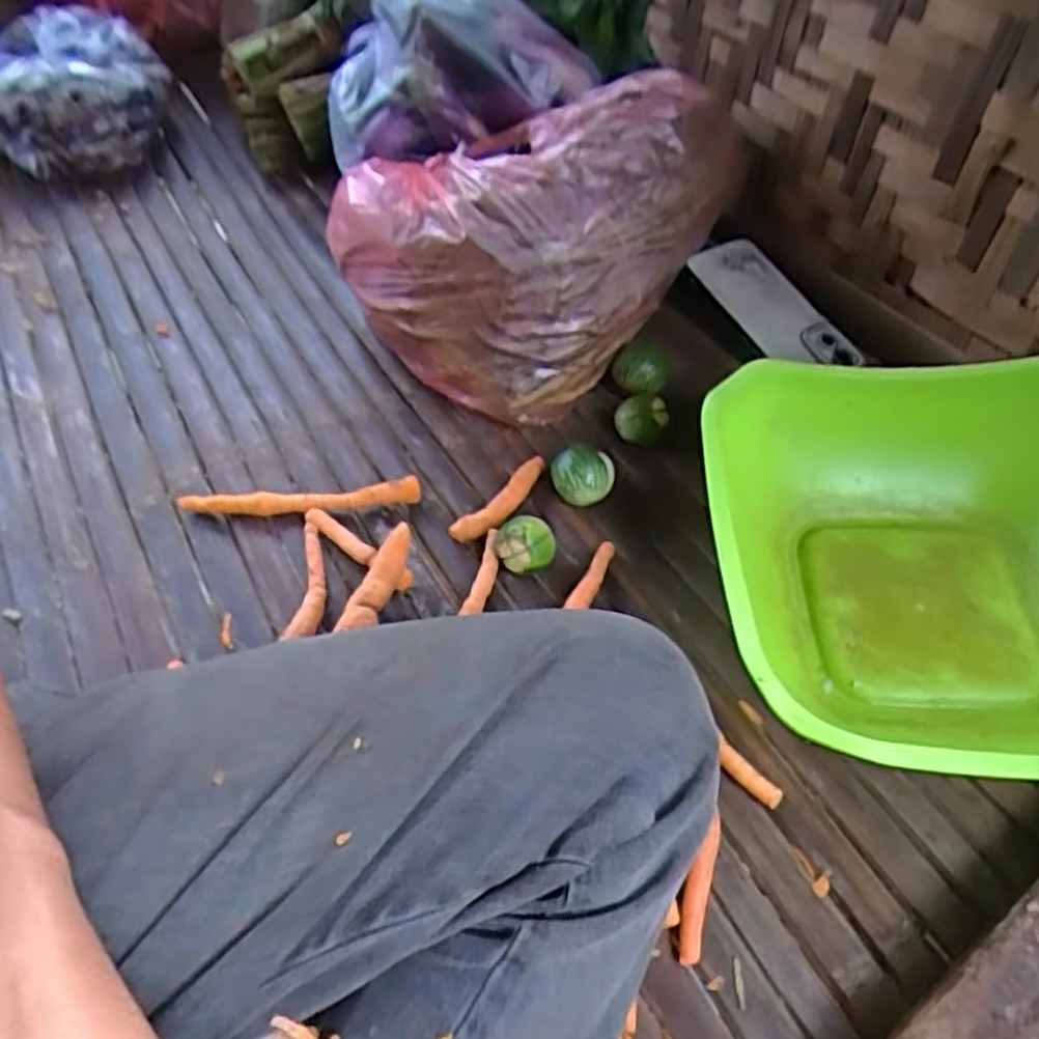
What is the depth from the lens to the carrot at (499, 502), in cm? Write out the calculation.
Opposite edges: (454, 540), (544, 463)
Actual size across the line of sight ≈ 8.7 cm
Size in pixels = √((544 - 454)² + (540 - 463)²) = 118 px
Focal length ≈ 810 px
Distance from the camera = focal length × actual size / size in pixels = 810 × 8.7 / 118 = 59.7 cm
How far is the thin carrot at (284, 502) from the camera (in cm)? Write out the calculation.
Opposite edges: (179, 508), (420, 487)
Actual size across the line of sight ≈ 17.8 cm
Size in pixels = √((420 - 179)² + (508 - 487)²) = 242 px
Distance from the camera = focal length × actual size / size in pixels = 810 × 17.8 / 242 = 59.6 cm
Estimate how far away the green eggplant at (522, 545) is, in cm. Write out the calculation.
Opposite edges: (495, 545), (556, 545)
Actual size across the line of sight ≈ 4.2 cm
Size in pixels = 556 - 495 = 61 px
Distance from the camera = focal length × actual size / size in pixels = 810 × 4.2 / 61 = 55.8 cm
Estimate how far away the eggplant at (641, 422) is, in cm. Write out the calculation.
Opposite edges: (613, 419), (669, 419)
Actual size across the line of sight ≈ 4.4 cm
Size in pixels = 669 - 613 = 56 px
Distance from the camera = focal length × actual size / size in pixels = 810 × 4.4 / 56 = 63.6 cm
